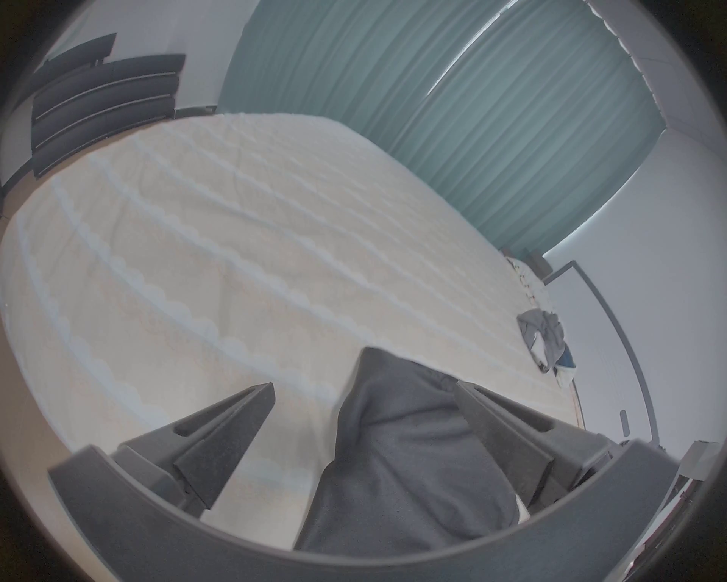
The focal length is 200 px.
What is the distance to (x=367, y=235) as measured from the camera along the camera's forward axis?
1.126 feet

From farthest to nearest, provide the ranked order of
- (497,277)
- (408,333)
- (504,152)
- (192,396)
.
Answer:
(504,152) → (497,277) → (408,333) → (192,396)

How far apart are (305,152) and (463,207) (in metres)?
1.44

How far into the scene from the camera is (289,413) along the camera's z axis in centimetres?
13.4

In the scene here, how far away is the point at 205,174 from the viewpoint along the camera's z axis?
0.21 meters

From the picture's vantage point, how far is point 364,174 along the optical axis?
54.7 centimetres

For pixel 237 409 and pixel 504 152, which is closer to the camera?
pixel 237 409

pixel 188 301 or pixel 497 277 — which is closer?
pixel 188 301

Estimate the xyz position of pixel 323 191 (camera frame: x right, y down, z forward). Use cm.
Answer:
(-7.3, -19.2, 34.9)

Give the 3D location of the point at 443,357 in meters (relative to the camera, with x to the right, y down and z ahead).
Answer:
(0.123, 0.100, 0.276)

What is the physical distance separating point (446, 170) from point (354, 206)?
4.368 ft

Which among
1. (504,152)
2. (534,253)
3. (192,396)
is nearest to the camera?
(192,396)

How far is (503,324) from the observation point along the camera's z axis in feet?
1.65

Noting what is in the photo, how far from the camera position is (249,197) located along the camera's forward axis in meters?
0.23

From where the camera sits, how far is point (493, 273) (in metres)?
0.75

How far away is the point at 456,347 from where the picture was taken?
0.31 metres

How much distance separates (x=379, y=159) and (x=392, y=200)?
457 mm

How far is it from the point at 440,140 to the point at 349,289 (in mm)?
1514

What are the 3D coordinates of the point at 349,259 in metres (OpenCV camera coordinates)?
(-0.018, -0.045, 0.279)

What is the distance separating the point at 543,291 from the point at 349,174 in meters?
1.41

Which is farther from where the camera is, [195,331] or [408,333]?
[408,333]

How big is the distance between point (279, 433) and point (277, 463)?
23mm

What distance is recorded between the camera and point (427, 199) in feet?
2.70
